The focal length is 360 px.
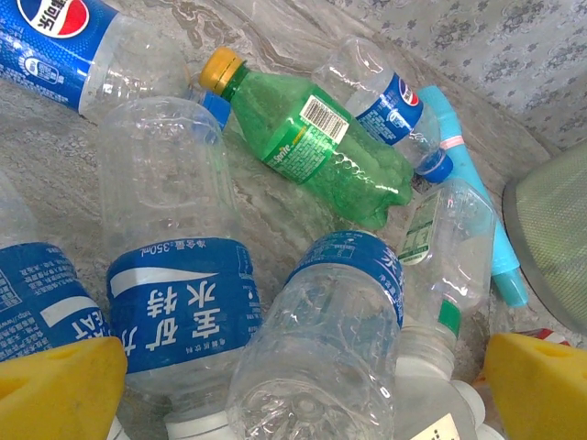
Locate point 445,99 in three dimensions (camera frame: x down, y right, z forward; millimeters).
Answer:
(-124, 151, 366)

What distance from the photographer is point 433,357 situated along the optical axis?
0.216 m

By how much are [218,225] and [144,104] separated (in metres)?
0.066

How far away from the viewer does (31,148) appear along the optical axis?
184 mm

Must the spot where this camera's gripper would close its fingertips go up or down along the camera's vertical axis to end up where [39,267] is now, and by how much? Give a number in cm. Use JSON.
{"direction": "up", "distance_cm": 1.9}

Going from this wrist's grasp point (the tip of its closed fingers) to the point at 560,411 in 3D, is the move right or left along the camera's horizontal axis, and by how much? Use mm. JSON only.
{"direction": "right", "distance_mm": 49}

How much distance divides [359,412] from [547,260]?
13.92 inches

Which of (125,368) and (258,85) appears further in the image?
(258,85)

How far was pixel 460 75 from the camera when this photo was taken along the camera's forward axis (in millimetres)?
548

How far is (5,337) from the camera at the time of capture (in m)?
0.103

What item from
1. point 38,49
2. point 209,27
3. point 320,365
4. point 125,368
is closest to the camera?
point 125,368

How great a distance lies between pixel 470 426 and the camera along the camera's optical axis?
19.3cm

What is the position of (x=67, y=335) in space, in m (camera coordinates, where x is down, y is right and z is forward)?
(0.037, -0.074, 0.114)

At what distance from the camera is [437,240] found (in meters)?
0.262

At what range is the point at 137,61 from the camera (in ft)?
0.585

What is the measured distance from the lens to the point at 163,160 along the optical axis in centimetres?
15.8

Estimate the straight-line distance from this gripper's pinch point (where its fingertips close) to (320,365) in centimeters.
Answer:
3.9

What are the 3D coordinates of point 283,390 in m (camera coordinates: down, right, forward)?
(0.062, -0.005, 0.130)

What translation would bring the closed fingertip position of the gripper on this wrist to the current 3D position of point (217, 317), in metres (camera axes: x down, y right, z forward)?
(0.002, -0.032, 0.045)

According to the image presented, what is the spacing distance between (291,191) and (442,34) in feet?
1.239

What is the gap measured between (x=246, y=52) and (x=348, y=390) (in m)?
0.272

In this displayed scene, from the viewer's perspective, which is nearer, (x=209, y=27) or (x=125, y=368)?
(x=125, y=368)

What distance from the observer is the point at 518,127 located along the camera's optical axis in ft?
1.915

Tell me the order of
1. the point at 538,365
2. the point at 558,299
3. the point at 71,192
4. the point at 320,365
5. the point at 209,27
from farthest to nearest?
1. the point at 558,299
2. the point at 209,27
3. the point at 71,192
4. the point at 320,365
5. the point at 538,365

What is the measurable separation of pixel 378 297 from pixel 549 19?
0.520 metres

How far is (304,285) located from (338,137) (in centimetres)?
10.4

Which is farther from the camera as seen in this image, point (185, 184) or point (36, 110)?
point (36, 110)
